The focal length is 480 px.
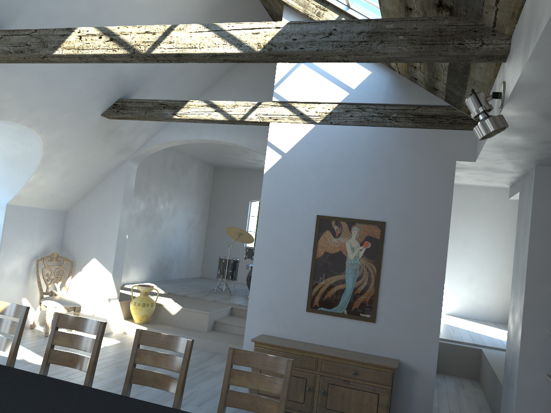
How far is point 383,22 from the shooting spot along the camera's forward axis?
3188mm

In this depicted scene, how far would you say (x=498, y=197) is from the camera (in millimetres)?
10600

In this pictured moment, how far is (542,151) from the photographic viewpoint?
402 cm

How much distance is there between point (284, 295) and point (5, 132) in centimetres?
402

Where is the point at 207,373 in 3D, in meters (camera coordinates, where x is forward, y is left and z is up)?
(5.99, 0.85, -2.09)

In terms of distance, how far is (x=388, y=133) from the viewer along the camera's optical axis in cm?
507

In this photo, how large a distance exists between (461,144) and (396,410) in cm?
274

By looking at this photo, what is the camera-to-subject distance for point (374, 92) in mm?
5152

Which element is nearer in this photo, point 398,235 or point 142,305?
point 398,235

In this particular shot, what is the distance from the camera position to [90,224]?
7.62 m

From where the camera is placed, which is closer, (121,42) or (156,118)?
(121,42)

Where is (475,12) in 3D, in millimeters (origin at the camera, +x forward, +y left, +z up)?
(2934, -1227, 1192)

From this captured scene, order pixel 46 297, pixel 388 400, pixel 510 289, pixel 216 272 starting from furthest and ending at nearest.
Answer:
pixel 216 272
pixel 510 289
pixel 46 297
pixel 388 400

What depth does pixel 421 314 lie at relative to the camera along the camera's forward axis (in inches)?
189

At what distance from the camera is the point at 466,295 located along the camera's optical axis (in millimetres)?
10606

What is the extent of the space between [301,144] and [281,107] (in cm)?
51

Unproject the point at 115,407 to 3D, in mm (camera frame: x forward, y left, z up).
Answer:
(2687, 897, -1129)

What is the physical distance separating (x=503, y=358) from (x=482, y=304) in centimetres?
403

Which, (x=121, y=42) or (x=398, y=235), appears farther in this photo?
(x=398, y=235)

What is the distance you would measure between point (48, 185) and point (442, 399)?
20.0 ft

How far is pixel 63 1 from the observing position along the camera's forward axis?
14.8 ft

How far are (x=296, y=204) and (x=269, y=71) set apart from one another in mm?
2547

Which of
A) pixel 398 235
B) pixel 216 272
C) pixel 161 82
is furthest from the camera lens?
pixel 216 272
